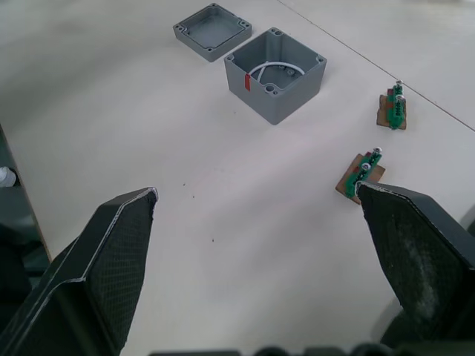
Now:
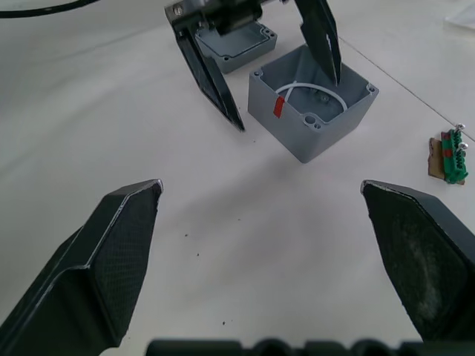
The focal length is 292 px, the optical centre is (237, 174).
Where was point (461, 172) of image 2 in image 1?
[398, 118]
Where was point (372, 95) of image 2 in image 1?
[320, 64]
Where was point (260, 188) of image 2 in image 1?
[239, 147]
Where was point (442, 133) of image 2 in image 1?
[388, 90]
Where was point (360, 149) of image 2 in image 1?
[319, 110]
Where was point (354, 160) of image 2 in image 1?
[314, 119]
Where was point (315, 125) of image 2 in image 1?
[273, 92]
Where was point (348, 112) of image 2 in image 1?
[301, 79]
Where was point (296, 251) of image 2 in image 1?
[266, 189]
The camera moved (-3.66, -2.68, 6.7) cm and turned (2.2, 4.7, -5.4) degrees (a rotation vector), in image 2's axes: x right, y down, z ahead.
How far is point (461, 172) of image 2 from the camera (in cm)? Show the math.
Same point in image 1: (398, 118)
Lens distortion: small
With the camera's turn undone = (398, 118) rotated by (-2.2, -4.7, 5.4) degrees = (371, 145)
Shift in x = 371 - 461 = -90 px
Pixels from centre = 371 - 237 = 134 px
Depth = (focal length * move right - pixels from centre * move ahead) / shift = (292 * (-3.66) - 134 * 6.7) / (-90) = (-1068.72 - 897.8) / (-90) = -1966.52 / (-90) = 21.9 cm
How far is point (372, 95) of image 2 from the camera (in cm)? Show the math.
Same point in image 1: (320, 64)
Lens distortion: small
With the camera's turn undone = (320, 64) rotated by (-2.2, -4.7, 5.4) degrees = (303, 86)
Shift in x = 303 - 372 = -69 px
Pixels from centre = 303 - 237 = 66 px
Depth = (focal length * move right - pixels from centre * move ahead) / shift = (292 * (-3.66) - 66 * 6.7) / (-69) = (-1068.72 - 442.2) / (-69) = -1510.92 / (-69) = 21.9 cm
